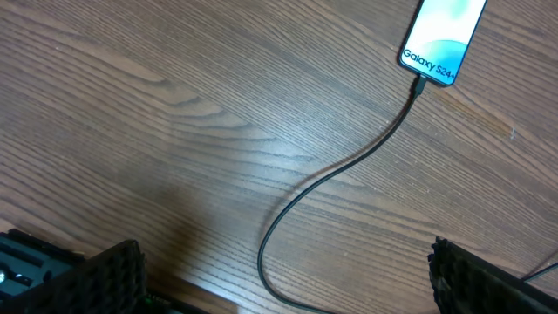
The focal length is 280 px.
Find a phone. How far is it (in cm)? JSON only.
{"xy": [448, 17], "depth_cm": 33.5}
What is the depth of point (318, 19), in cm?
32.3
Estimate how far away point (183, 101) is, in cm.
30.4
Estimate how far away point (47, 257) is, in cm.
26.4
